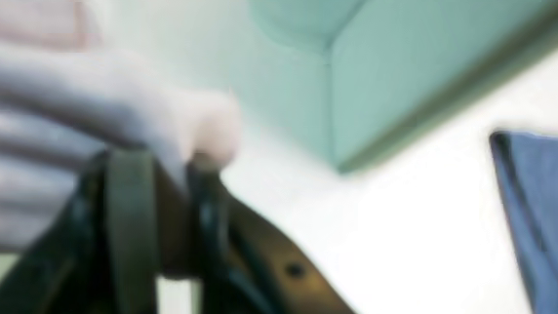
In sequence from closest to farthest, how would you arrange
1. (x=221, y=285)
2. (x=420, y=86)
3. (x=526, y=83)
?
(x=221, y=285)
(x=420, y=86)
(x=526, y=83)

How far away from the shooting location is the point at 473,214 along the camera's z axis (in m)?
0.39

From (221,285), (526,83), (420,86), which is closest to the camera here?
(221,285)

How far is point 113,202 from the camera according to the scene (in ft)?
0.31

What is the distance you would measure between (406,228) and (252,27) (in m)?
0.16

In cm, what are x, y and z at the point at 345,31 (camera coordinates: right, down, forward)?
(3.9, -7.8, 36.9)

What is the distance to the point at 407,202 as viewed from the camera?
363 mm

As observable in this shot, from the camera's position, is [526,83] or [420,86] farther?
[526,83]

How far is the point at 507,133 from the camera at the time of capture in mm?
432

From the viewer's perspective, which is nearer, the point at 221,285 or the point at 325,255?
the point at 221,285

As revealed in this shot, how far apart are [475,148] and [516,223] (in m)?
0.06

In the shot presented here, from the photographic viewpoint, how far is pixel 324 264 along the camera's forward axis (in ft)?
1.03

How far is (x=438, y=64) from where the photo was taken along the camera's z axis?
27.4 cm

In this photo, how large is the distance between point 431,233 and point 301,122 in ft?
0.35

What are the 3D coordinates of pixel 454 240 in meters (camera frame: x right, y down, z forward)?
(0.109, 0.055, 0.367)

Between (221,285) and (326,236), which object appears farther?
(326,236)

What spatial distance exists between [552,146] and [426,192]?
126 millimetres

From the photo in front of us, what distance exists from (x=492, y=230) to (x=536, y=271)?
0.125ft

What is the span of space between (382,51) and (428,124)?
0.183 ft

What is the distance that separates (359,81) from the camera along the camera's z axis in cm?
34.0

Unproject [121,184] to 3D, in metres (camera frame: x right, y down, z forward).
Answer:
(-0.029, 0.005, 0.096)

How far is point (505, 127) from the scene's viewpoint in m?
0.43

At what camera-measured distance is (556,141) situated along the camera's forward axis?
449 mm
